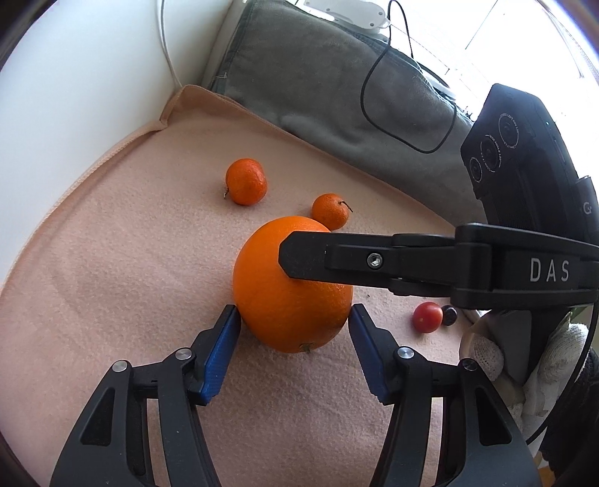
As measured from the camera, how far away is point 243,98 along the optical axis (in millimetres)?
266

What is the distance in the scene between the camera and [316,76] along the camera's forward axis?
0.242 m

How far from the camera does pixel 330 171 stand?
0.994 feet

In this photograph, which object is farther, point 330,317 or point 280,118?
point 280,118

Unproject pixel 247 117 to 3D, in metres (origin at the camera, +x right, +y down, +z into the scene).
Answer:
(-0.063, -0.174, 0.266)

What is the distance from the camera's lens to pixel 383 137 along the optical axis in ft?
0.942

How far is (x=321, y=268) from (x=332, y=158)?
280 mm

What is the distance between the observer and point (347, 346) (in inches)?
5.92

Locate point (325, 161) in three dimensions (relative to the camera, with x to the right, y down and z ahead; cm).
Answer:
(4.3, -12.6, 31.4)

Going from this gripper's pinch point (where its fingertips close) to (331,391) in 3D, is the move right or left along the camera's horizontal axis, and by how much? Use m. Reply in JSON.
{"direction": "right", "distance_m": 0.023}

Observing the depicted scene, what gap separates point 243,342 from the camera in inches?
4.86

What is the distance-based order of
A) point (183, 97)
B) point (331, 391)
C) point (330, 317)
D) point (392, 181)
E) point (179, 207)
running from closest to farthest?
1. point (330, 317)
2. point (331, 391)
3. point (179, 207)
4. point (183, 97)
5. point (392, 181)

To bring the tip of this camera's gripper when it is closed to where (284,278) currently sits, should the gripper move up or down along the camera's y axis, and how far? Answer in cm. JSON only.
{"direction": "up", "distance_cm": 2.2}

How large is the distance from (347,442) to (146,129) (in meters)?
0.328

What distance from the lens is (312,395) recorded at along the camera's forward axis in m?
0.119

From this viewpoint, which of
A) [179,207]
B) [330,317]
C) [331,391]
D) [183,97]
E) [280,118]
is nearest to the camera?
[330,317]

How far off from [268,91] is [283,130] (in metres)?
0.065

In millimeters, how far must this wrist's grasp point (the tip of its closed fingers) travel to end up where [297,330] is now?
35

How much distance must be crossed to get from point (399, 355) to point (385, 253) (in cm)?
3.9

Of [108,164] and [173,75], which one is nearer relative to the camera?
[108,164]

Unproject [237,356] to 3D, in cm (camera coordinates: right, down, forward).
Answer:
(-3.3, 6.0, 11.7)

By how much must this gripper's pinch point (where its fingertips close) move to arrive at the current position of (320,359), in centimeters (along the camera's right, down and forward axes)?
(1.6, 3.7, 0.6)

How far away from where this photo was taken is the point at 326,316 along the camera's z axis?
0.097m

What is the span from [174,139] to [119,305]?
18.9cm

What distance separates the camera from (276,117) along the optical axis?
0.955 feet

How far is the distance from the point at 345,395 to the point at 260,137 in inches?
11.68
